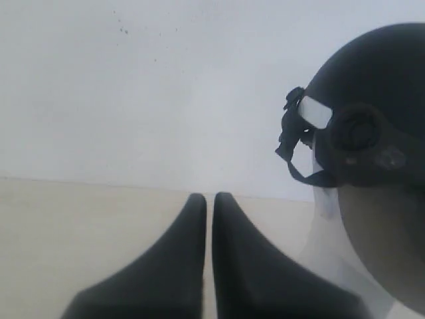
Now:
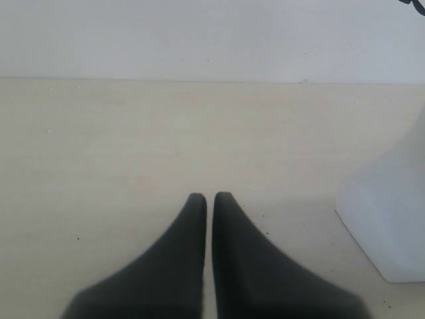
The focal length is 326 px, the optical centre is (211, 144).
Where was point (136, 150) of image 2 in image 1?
[42, 264]
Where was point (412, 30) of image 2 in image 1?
[307, 158]
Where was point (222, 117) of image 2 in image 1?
[141, 228]
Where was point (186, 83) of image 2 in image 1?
[108, 188]
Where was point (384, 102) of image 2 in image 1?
[288, 218]
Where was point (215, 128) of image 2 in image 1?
[132, 239]
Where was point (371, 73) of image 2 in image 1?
[277, 190]
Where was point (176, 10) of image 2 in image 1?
[108, 123]
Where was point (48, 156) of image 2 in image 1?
out of view
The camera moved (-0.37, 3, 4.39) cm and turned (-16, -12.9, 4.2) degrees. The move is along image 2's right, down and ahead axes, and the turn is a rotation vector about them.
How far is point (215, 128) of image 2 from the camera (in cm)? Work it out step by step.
In image 1: (132, 239)
Lens distortion: small
Corrected for the turn = (132, 239) rotated by (16, 12.9, -4.2) degrees = (212, 146)
Parallax in y = 146 − 128 = 18 px
Pixels from centre = 146 − 144 = 2 px
Depth = (focal length × move down − pixels from centre × move ahead) ÷ parallax = (326 × 3 − 2 × 4.39) ÷ 18 = (978 − 8.78) ÷ 18 = 969.22 ÷ 18 = 53.8 cm
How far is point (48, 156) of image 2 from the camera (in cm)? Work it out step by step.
In image 1: out of view, so can't triangulate
Estimated depth ≈ 44.2 cm
